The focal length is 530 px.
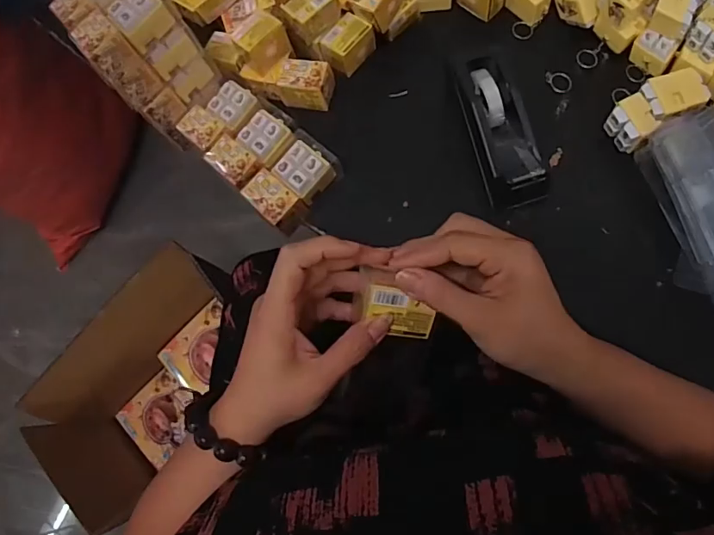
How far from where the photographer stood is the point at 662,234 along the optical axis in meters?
0.459

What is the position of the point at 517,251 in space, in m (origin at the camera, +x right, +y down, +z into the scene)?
(0.097, -0.008, 0.312)

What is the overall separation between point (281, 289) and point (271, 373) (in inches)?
2.19

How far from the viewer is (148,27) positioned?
0.399 metres

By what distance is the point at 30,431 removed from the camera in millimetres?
721

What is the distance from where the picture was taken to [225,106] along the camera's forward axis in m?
0.510

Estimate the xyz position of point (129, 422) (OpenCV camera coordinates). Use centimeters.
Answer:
(-46.0, 32.9, 98.0)

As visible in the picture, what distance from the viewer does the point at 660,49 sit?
46.5 centimetres

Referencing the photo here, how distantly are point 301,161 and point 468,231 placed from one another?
0.219 metres

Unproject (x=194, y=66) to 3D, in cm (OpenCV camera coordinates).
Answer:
(-16.5, -19.5, 48.5)

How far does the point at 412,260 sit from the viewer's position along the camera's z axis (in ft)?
1.090

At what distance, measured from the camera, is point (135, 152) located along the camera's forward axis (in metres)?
1.209

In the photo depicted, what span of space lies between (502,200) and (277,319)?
26.4cm

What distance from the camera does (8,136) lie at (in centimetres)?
80.9

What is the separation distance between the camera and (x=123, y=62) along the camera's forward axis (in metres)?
0.403

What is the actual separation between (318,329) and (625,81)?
420 mm
